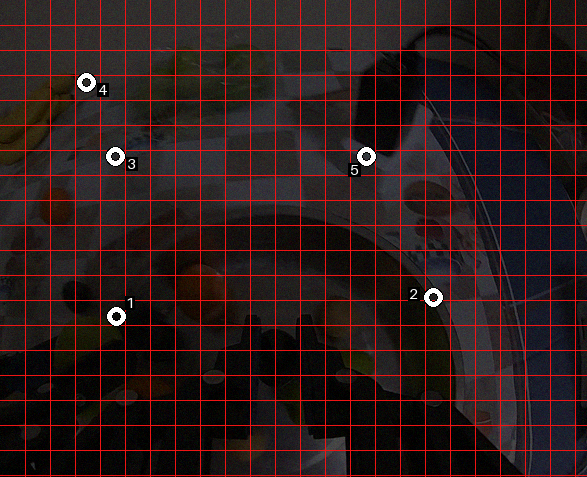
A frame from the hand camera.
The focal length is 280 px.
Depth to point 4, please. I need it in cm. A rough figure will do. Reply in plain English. Somewhere near 33 cm.
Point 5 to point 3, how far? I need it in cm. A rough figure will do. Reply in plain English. Roughly 27 cm.
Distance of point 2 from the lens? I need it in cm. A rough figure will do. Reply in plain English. Estimated at 16 cm.
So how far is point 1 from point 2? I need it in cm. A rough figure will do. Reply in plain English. 21 cm or so.
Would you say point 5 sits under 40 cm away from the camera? yes
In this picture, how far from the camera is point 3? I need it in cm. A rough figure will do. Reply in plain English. It's about 26 cm away.
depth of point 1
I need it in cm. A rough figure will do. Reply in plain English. The camera is 16 cm from point 1.
